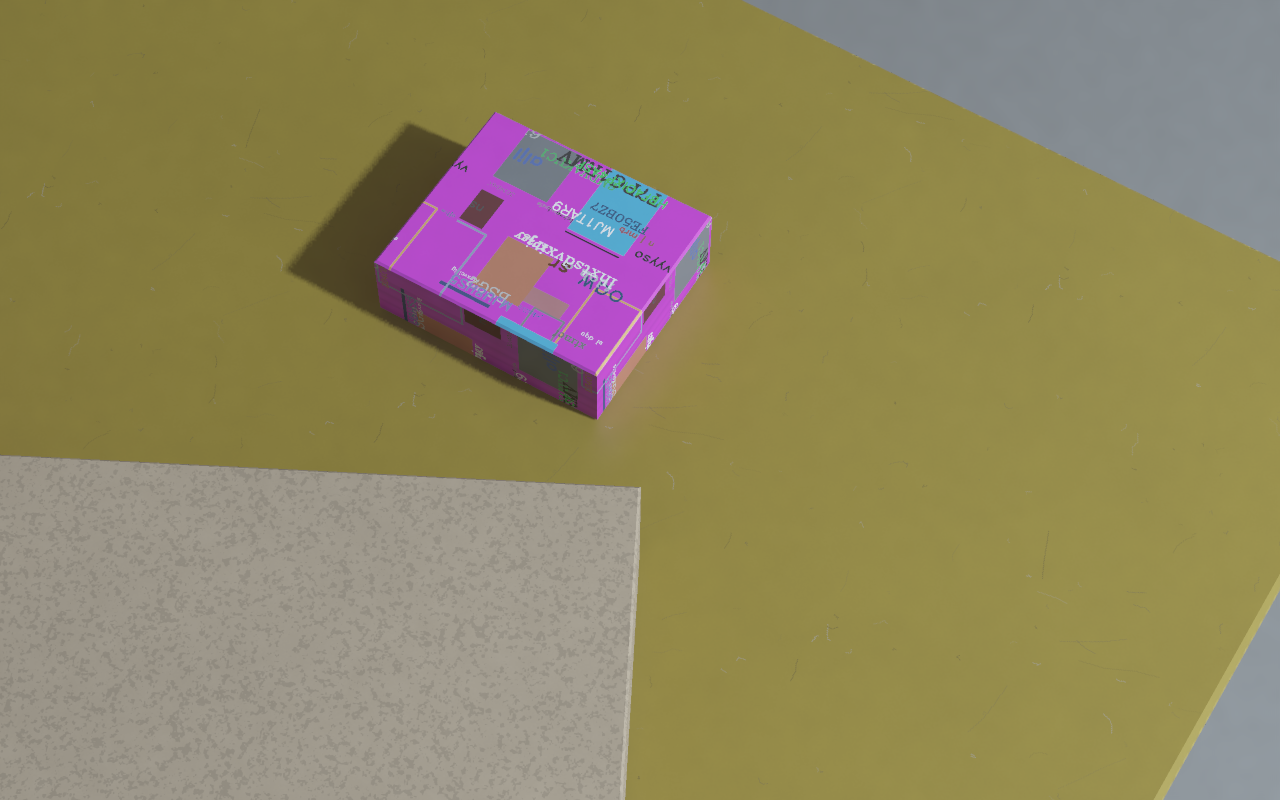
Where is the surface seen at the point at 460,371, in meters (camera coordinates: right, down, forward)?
(-0.060, -0.010, 0.807)

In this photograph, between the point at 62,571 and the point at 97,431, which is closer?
the point at 62,571

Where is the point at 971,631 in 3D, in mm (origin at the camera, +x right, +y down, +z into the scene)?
(104, 73, 758)

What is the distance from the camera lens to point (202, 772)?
2.234 feet

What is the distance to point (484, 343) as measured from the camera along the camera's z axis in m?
0.798

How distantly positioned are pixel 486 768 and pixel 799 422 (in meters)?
0.179

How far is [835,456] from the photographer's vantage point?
0.791 m

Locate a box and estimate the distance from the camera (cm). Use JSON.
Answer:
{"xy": [544, 263], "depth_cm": 79.6}

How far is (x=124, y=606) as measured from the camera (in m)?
0.708

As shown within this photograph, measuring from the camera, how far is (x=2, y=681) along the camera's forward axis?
69.5 centimetres

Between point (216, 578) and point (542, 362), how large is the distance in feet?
0.444

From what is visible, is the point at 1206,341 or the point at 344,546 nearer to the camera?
the point at 344,546

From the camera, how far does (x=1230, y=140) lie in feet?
6.001

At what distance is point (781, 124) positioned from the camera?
863 millimetres

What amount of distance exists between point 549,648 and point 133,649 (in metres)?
0.121

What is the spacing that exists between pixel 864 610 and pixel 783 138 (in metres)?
0.189

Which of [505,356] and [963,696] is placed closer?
[963,696]

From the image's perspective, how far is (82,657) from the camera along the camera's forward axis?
69.9 cm
